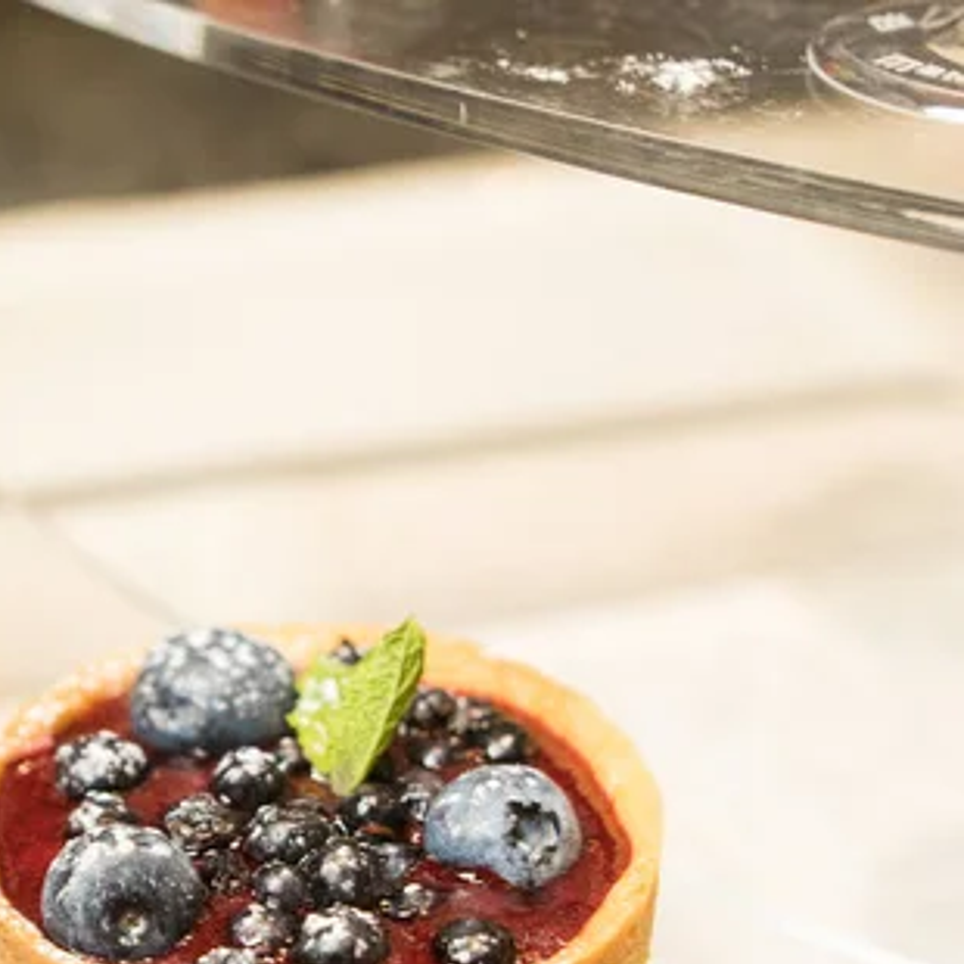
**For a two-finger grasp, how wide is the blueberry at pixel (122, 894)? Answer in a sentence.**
Edge to edge, the blueberry at pixel (122, 894) spans 18 millimeters.

